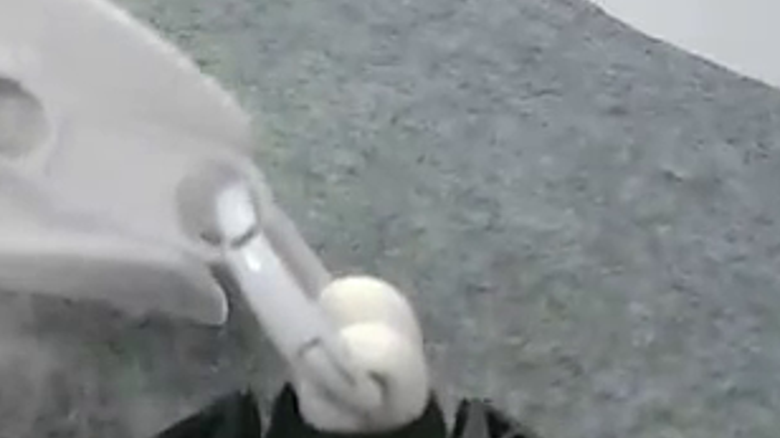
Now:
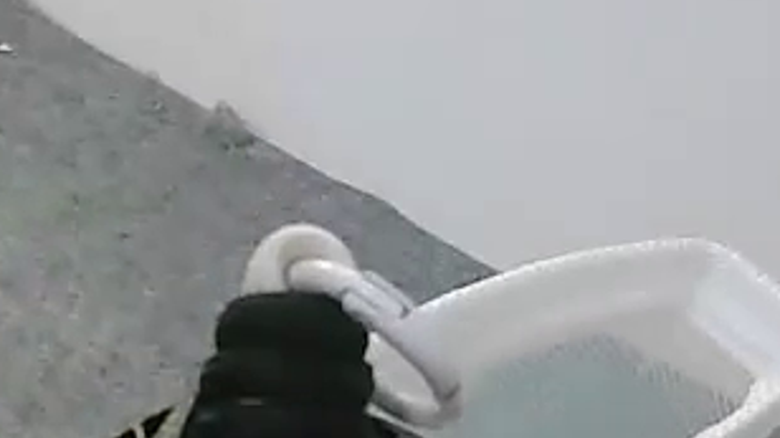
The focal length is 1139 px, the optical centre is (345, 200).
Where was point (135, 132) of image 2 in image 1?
out of view
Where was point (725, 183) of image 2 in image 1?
out of view
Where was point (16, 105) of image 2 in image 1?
out of view
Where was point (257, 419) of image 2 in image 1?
on the gripper
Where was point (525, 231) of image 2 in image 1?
out of view
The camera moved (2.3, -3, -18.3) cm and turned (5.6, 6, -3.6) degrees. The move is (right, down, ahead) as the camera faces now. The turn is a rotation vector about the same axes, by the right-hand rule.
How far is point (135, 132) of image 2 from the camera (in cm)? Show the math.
Match in image 1: out of view, so can't triangulate
Estimated depth ≈ 64.1 cm
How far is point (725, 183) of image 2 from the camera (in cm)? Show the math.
Match in image 1: out of view, so can't triangulate
Estimated depth ≈ 52.4 cm
